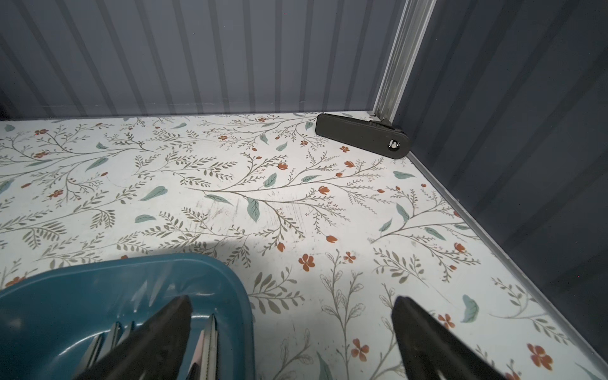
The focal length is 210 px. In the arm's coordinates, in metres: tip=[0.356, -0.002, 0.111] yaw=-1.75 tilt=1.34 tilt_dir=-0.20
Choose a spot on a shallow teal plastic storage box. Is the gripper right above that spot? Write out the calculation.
Shallow teal plastic storage box: at (64, 305)
Going straight down, the gripper lands at: (287, 368)
Gap right in the image ≈ -0.149 m
Gap up in the image ≈ 0.019 m
Image right, in the arm's axes = (cos(yaw), sin(yaw)) = (cos(-1.75), sin(-1.75)) = (-0.178, -0.984)
Image up, in the arm's axes = (-sin(yaw), cos(yaw)) = (0.984, -0.178)
Move = gap right × image right + gap up × image up = -0.149 × (-0.178, -0.984) + 0.019 × (0.984, -0.178) = (0.045, 0.143) m
Goal = tip + move = (0.356, -0.002) + (0.045, 0.143) = (0.401, 0.141) m
Distance to move = √(0.045² + 0.143²) = 0.150 m
Lined up (within 0.02 m)? 0.150 ≥ 0.02, so no
